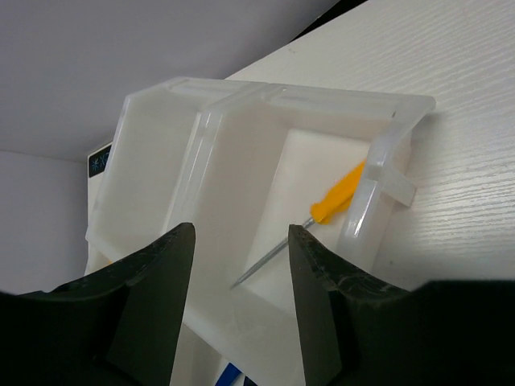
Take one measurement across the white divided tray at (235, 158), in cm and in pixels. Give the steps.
True span ≈ 18.4 cm
Edges: (212, 345), (287, 85)
Apparent span = √((287 − 212)² + (345 − 85)²) = 271 px
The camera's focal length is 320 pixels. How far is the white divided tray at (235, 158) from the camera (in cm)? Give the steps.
Depth = focal length × true span / apparent span = 320 × 18.4 / 271 = 21.7 cm
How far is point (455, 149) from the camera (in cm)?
19.2
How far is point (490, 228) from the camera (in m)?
0.178
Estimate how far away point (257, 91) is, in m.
0.234
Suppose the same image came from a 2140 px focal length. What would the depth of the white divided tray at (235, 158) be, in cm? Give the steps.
Depth = focal length × true span / apparent span = 2140 × 18.4 / 271 = 145.3 cm
